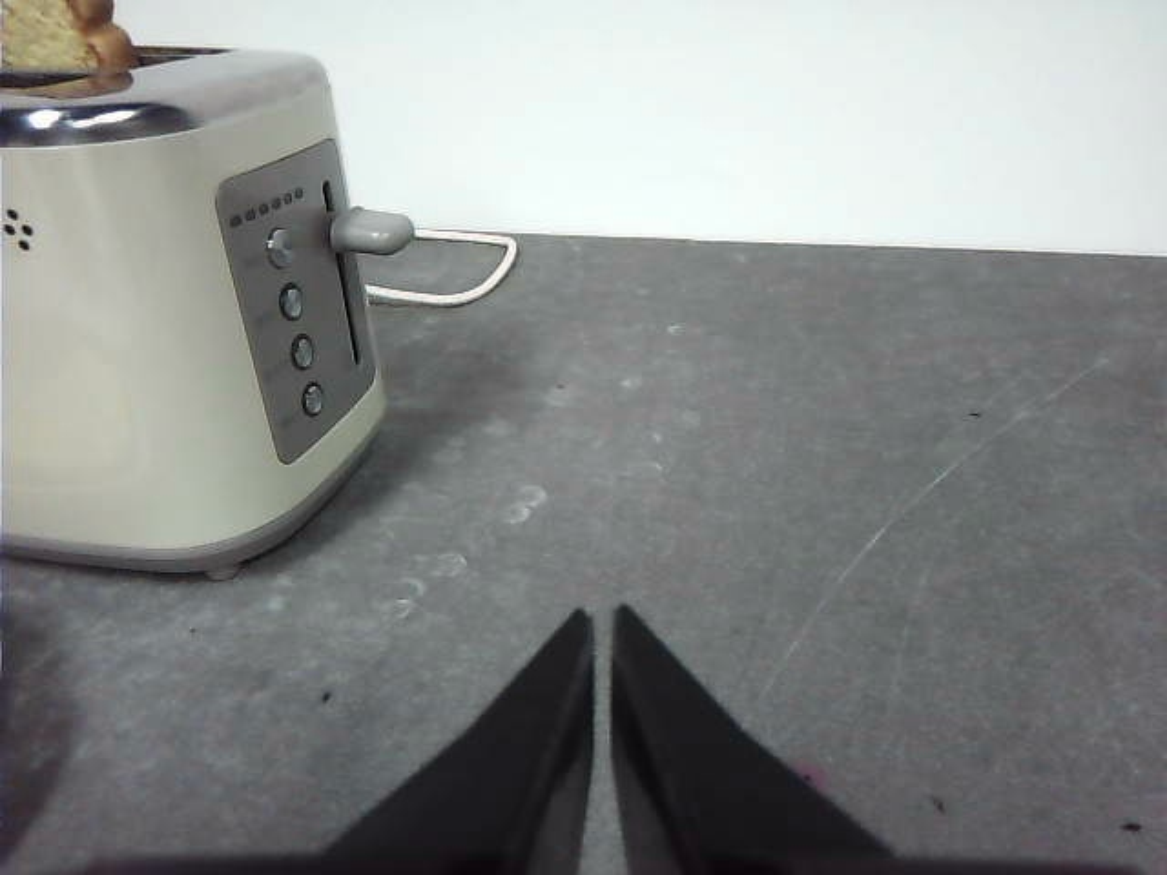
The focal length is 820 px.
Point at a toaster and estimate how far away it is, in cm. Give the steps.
Location: (196, 391)
Edge pixels: (206, 50), (206, 571)
Size in pixels = 571 - 50 = 521 px
True size: about 19.8 cm
Depth = focal length * true size / size in pixels = 820 * 19.8 / 521 = 31.2 cm
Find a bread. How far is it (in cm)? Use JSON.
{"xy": [50, 35], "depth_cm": 31.1}
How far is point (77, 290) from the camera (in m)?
0.258
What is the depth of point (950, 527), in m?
0.356
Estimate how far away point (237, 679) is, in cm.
28.6
